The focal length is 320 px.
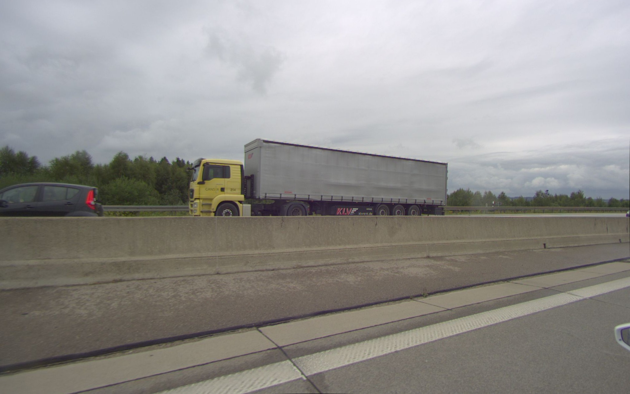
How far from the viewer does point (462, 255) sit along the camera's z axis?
8.07 meters

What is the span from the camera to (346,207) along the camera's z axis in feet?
64.0

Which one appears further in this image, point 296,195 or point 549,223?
point 296,195

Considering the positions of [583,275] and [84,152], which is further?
[84,152]

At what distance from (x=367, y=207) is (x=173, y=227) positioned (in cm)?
1484

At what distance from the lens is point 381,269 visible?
6366mm

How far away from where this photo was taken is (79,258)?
187 inches

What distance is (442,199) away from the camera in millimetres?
22317

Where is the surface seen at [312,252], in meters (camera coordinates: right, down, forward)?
(-0.09, 1.03, 6.44)

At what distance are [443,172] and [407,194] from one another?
12.5ft

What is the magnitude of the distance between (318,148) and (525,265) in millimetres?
11858

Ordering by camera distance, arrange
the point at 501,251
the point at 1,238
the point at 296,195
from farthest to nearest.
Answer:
1. the point at 296,195
2. the point at 501,251
3. the point at 1,238

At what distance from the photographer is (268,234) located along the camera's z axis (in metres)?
6.17

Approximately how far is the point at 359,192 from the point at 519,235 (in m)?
9.95

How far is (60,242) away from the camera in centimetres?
472

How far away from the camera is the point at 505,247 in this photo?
9326 millimetres

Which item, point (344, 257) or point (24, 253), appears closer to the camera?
point (24, 253)

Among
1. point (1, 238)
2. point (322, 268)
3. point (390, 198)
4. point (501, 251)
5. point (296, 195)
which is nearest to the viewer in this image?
point (1, 238)

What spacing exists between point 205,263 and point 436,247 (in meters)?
5.51

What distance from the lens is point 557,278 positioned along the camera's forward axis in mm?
6248

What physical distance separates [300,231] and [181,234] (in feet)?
7.18

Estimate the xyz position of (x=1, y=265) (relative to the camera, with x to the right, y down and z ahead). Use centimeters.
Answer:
(-424, 86, 434)

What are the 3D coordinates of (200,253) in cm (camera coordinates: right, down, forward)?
(-199, 89, 551)
